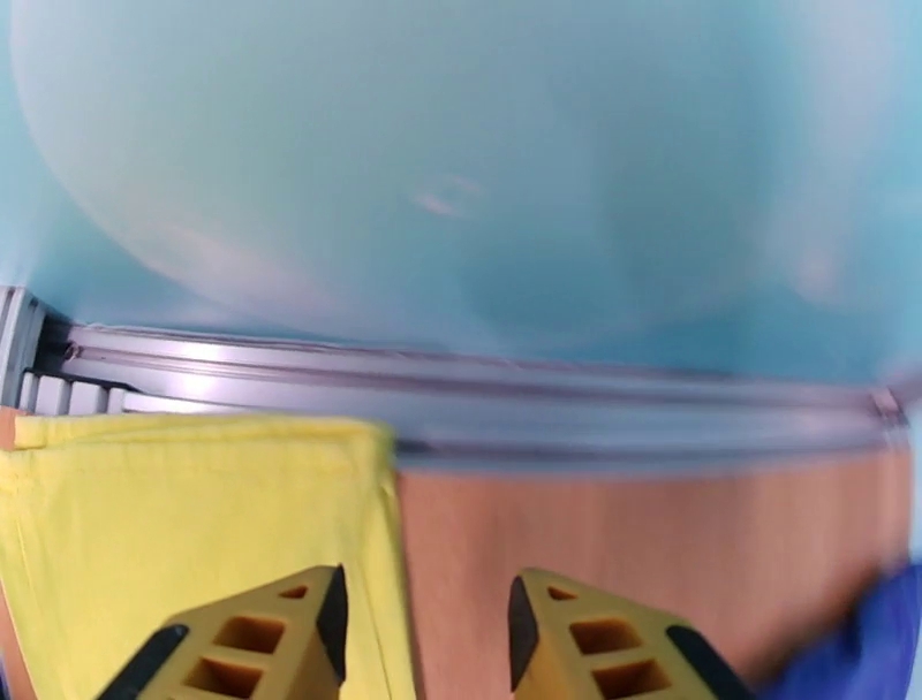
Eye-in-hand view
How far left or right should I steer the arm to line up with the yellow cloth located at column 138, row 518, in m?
left: 0.140 meters

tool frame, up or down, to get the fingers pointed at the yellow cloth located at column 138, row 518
down

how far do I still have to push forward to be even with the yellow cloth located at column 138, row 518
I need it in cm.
roughly 7.2 centimeters

